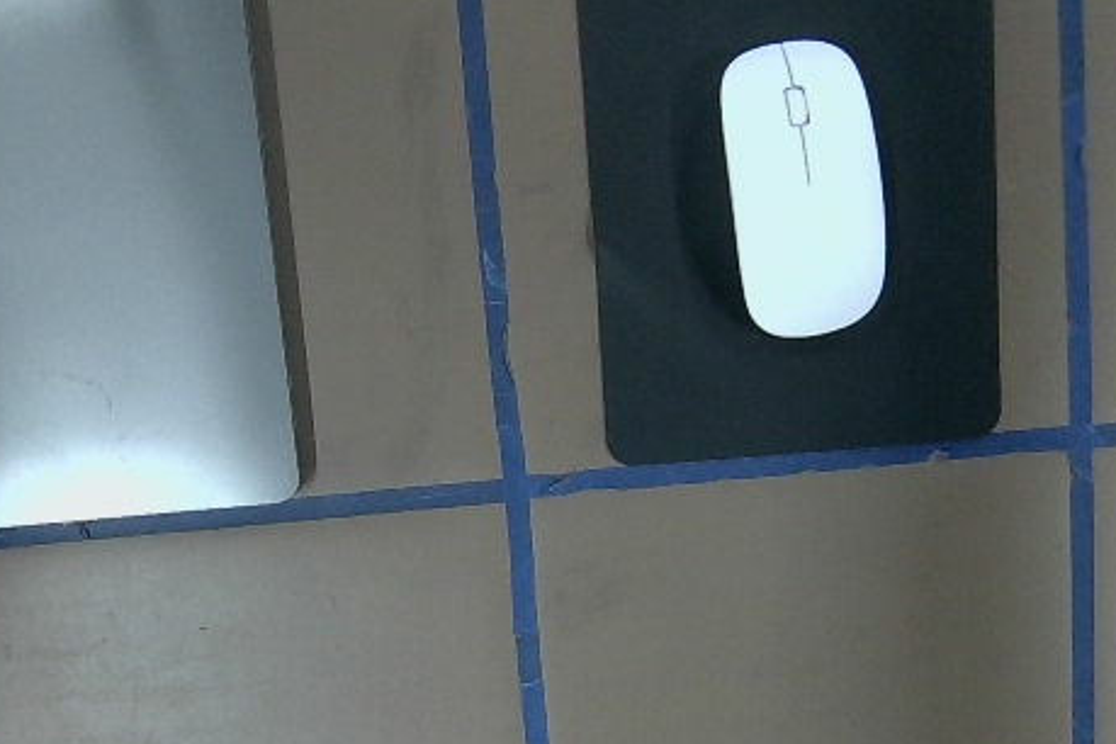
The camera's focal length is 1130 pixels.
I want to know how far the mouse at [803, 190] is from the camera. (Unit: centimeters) Approximately 43.6 centimeters.
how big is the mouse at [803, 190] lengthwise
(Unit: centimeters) Around 11.2 centimeters long.
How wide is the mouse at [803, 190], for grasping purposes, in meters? It measures about 0.059 meters.
